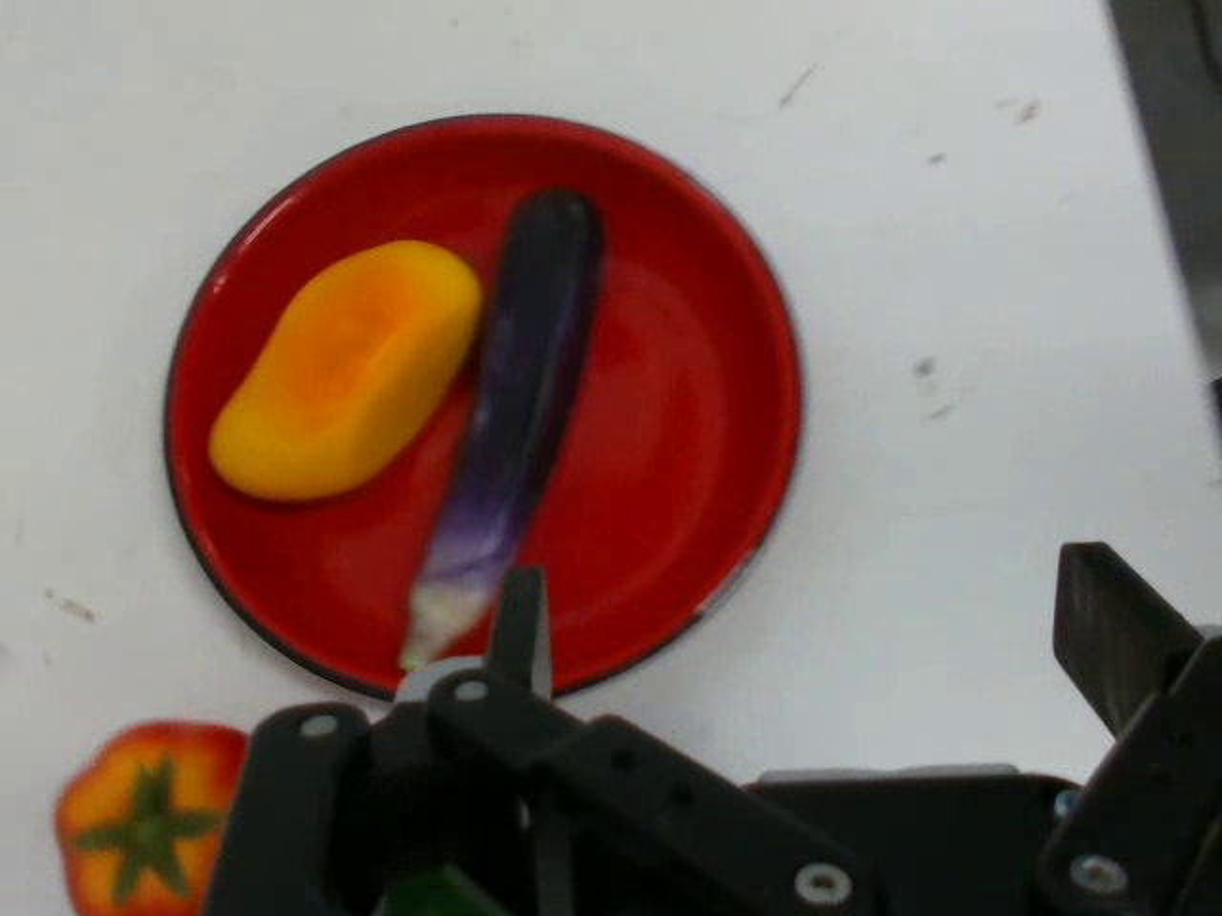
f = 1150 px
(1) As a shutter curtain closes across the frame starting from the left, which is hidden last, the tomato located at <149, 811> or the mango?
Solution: the mango
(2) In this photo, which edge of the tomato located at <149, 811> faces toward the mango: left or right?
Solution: right
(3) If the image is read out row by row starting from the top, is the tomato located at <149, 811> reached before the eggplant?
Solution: no
